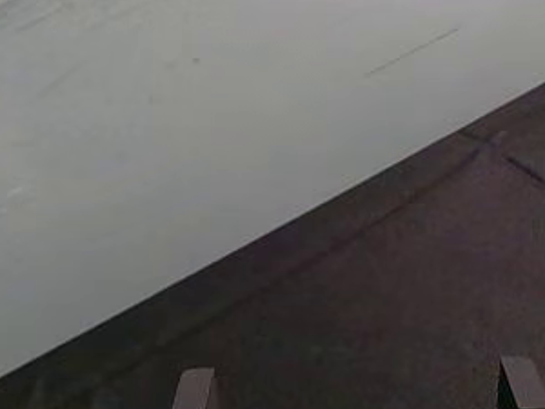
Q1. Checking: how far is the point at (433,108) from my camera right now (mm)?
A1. About 709 mm.

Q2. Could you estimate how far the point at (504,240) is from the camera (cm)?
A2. About 43.3 cm.

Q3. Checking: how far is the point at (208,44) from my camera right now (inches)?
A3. About 25.3 in.

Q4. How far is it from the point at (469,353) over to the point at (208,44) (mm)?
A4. About 382 mm.

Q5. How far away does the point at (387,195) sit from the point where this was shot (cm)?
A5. About 53.2 cm.

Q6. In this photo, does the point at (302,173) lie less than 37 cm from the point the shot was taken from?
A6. Nope.

